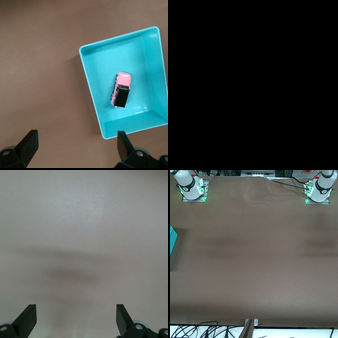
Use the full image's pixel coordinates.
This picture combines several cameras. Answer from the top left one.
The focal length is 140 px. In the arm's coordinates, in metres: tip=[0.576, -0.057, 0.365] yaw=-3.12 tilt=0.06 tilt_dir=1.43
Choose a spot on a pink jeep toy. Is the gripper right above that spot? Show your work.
Pink jeep toy: pixel (121, 90)
Spot straight below the gripper: (85, 83)
Offset right in the picture: about 0.126 m
Offset up in the picture: about -0.018 m
Picture right, in the arm's axes = (cos(yaw), sin(yaw)) = (cos(-3.12), sin(-3.12)) = (-1.000, -0.022)
Picture up, in the arm's axes = (-sin(yaw), cos(yaw)) = (0.022, -1.000)
Move = offset right * picture right + offset up * picture up = 0.126 * (-1.000, -0.022) + (-0.018) * (0.022, -1.000) = (-0.126, 0.015) m
Target = tip + move = (0.576, -0.057) + (-0.126, 0.015) = (0.450, -0.042) m
Distance to move = sqrt((-0.126)^2 + 0.015^2) = 0.127 m
Lined up (within 0.02 m)? 0.127 >= 0.02, so no
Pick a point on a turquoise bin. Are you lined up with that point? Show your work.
Turquoise bin: pixel (157, 67)
Spot straight below the gripper: (85, 83)
Offset right in the picture: about 0.235 m
Offset up in the picture: about 0.063 m
Picture right, in the arm's axes = (cos(yaw), sin(yaw)) = (cos(-3.12), sin(-3.12)) = (-1.000, -0.022)
Picture up, in the arm's axes = (-sin(yaw), cos(yaw)) = (0.022, -1.000)
Move = offset right * picture right + offset up * picture up = 0.235 * (-1.000, -0.022) + 0.063 * (0.022, -1.000) = (-0.234, -0.068) m
Target = tip + move = (0.576, -0.057) + (-0.234, -0.068) = (0.342, -0.125) m
Distance to move = sqrt((-0.234)^2 + (-0.068)^2) = 0.244 m
Lined up (within 0.02 m)? 0.244 >= 0.02, so no
